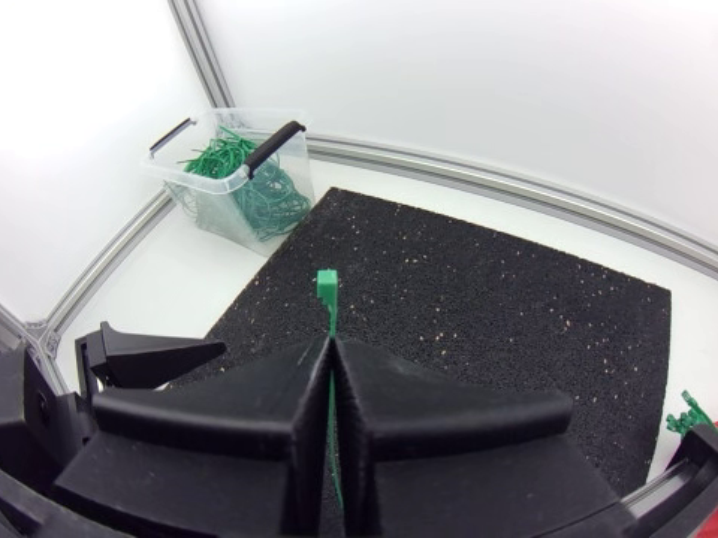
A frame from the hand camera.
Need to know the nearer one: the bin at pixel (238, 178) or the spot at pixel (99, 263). bin at pixel (238, 178)
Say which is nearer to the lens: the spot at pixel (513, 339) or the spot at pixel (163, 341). spot at pixel (163, 341)
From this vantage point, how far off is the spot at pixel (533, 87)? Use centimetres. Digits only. 39.4
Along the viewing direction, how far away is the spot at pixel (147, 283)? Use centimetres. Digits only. 54.3
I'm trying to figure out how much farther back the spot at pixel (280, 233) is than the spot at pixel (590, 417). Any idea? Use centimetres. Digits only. 24.2
